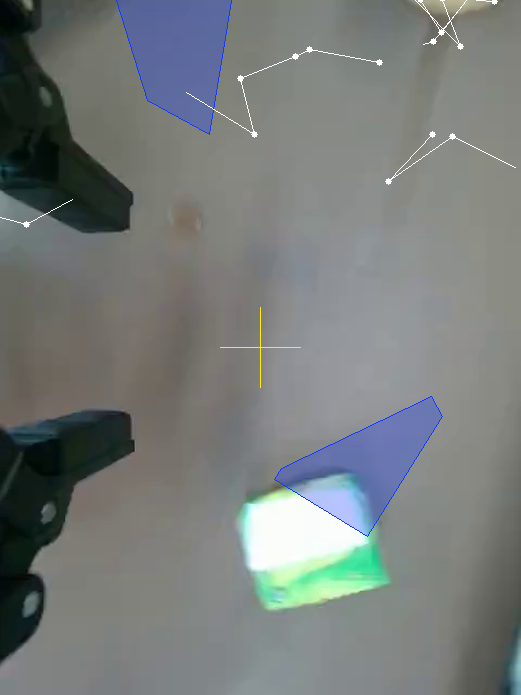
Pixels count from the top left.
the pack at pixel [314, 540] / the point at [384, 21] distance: 55 centimeters
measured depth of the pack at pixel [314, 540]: 41 centimeters
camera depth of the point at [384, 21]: 45 centimeters
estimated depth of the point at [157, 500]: 49 centimeters
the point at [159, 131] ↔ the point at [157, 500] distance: 43 centimeters
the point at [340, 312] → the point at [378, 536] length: 25 centimeters
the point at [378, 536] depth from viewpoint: 46 centimeters
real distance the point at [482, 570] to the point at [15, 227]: 66 centimeters
